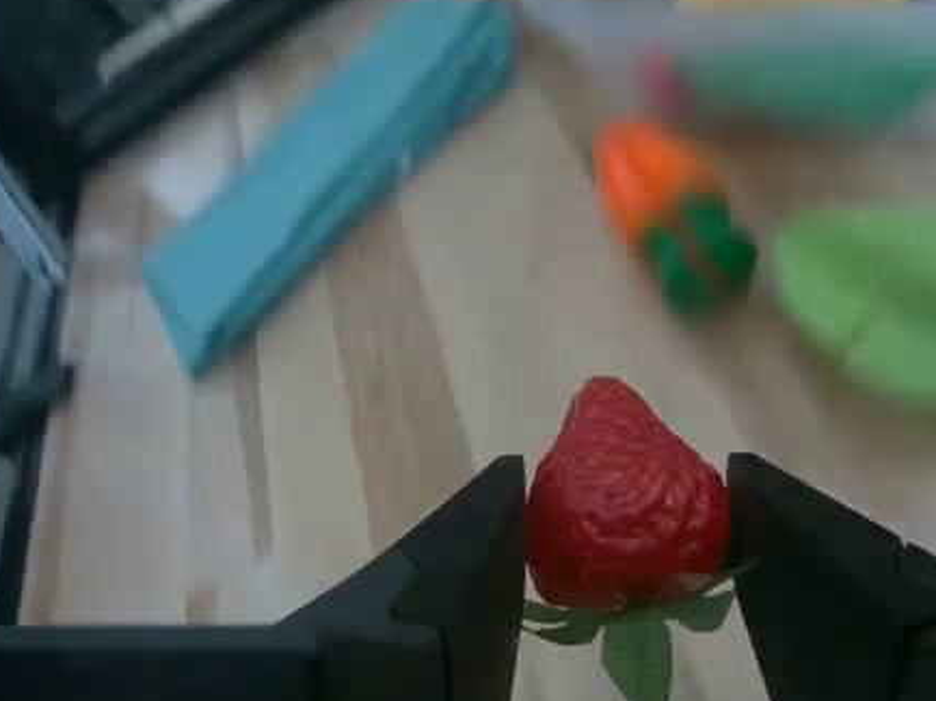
which farther the red strawberry located at <627, 496> vs the pepper located at <656, 182> = the pepper
